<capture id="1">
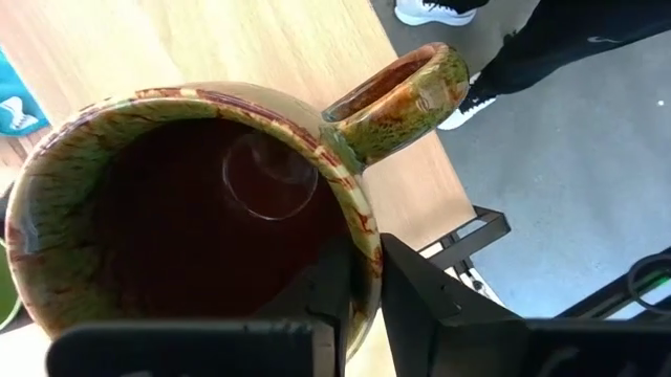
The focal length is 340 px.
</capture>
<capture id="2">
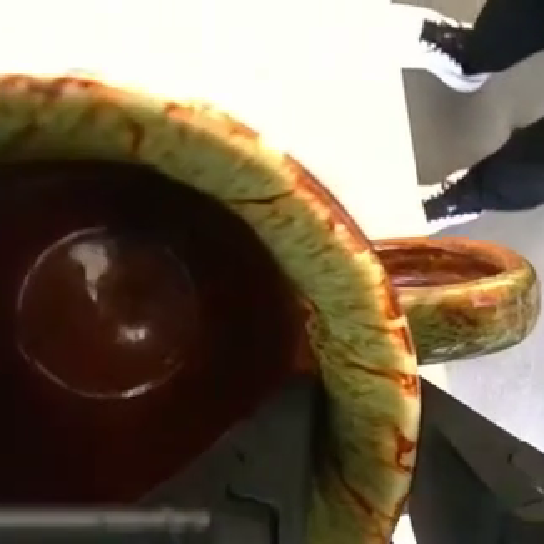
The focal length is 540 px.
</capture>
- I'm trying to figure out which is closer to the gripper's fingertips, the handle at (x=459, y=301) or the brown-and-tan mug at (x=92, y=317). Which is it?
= handle
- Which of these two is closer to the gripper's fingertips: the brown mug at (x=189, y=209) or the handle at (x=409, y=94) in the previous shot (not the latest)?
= handle
